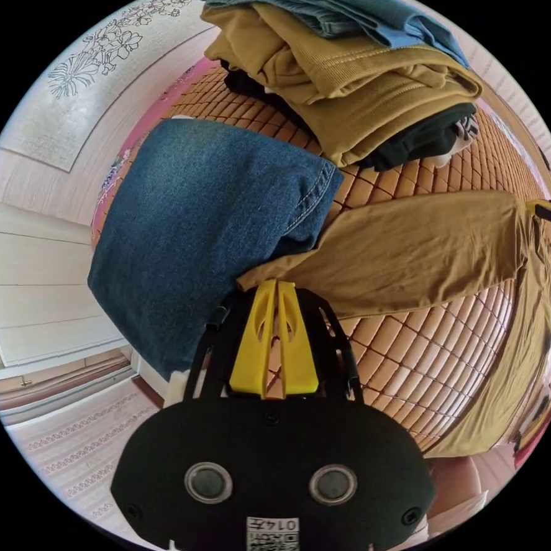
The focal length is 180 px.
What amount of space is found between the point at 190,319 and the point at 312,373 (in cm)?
16.5

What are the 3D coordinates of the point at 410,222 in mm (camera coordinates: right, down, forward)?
(182, -74, 189)

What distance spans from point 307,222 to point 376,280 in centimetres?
11.4

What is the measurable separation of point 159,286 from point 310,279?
0.188 metres

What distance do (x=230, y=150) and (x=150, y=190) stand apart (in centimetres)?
12.9

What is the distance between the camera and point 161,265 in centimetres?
19.1

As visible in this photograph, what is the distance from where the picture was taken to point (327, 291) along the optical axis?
209mm

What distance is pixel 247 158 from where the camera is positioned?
17.4 cm

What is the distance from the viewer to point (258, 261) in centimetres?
17.4

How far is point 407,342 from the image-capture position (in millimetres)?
186

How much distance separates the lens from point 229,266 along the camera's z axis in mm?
177

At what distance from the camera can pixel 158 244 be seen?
0.192m

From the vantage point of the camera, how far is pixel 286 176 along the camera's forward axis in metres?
0.163

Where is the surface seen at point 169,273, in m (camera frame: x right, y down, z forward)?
(-0.128, -0.004, 0.189)

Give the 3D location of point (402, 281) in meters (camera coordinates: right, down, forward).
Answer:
(0.164, 0.006, 0.191)

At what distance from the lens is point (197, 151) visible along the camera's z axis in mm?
187

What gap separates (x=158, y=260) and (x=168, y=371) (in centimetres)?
14.7

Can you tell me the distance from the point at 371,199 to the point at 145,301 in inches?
13.11
